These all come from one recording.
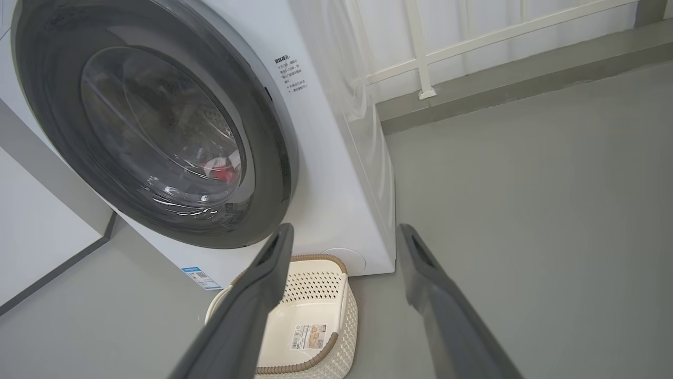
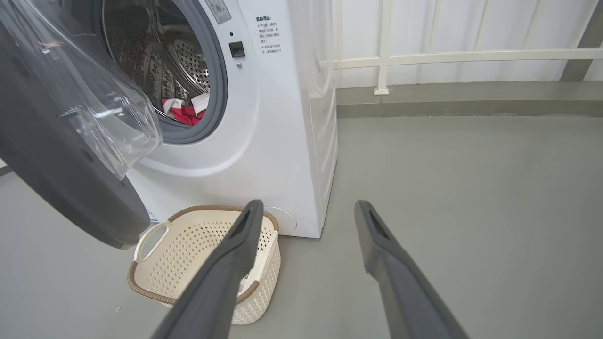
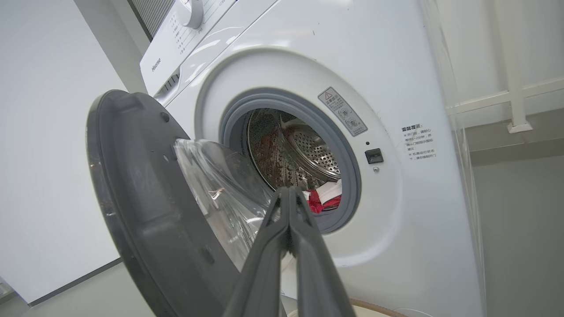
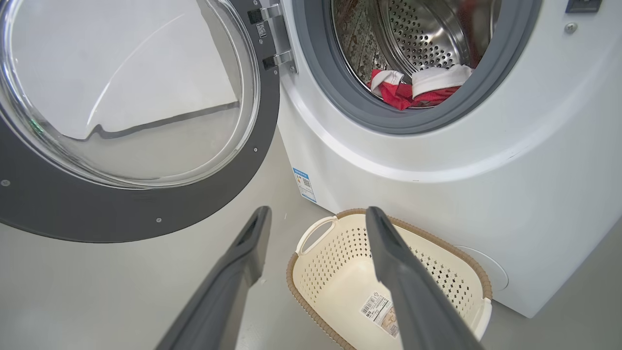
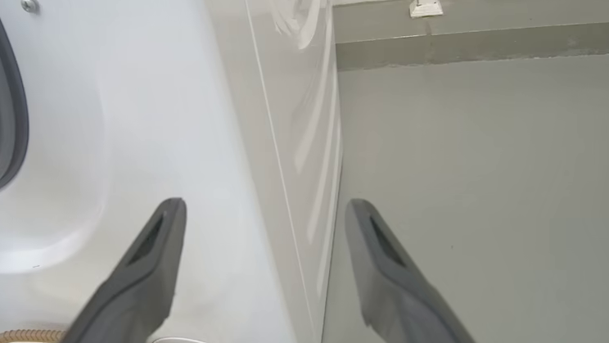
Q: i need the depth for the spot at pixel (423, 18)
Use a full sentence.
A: Measured from the camera, the spot at pixel (423, 18) is 978 mm away.
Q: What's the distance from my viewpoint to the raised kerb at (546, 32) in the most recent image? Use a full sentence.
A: The picture puts the raised kerb at (546, 32) in the most recent image at a depth of 902 mm.
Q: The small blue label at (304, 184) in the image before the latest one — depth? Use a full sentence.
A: In camera coordinates, the small blue label at (304, 184) in the image before the latest one has a depth of 717 mm.
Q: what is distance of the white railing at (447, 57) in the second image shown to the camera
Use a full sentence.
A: Looking through the camera, the white railing at (447, 57) in the second image shown is about 1043 mm away.
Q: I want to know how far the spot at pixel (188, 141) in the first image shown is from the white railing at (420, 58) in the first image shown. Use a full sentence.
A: Measured point to point, the spot at pixel (188, 141) in the first image shown and the white railing at (420, 58) in the first image shown are 986 mm apart.
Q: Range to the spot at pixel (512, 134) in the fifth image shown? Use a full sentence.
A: Relative to the camera, the spot at pixel (512, 134) in the fifth image shown sits at a depth of 761 mm.
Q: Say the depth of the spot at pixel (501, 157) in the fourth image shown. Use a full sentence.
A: Seen from the camera, the spot at pixel (501, 157) in the fourth image shown lies at a depth of 285 mm.
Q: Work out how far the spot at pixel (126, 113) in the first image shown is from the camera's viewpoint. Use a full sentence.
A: As far as I can tell, the spot at pixel (126, 113) in the first image shown is 490 mm from the camera.
